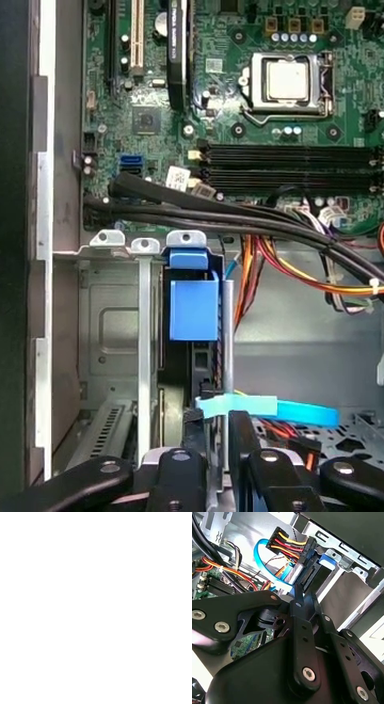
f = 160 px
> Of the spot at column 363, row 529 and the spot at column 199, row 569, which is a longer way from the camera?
the spot at column 199, row 569
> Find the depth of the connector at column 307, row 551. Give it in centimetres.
13.4 centimeters
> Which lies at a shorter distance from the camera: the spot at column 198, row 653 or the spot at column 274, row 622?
the spot at column 198, row 653
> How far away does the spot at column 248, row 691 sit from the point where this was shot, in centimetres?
5.5 centimeters
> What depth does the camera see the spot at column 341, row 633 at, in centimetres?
11.7 centimeters
